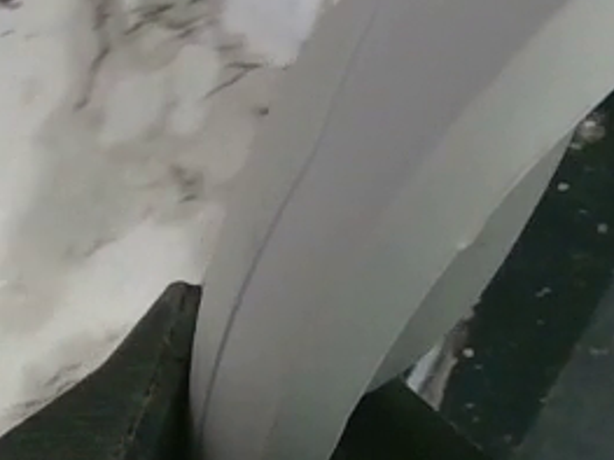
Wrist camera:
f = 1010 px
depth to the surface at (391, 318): 8.3 centimetres
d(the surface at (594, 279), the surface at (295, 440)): 30.9 centimetres
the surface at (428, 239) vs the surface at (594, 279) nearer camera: the surface at (428, 239)
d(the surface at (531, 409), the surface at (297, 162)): 31.2 centimetres
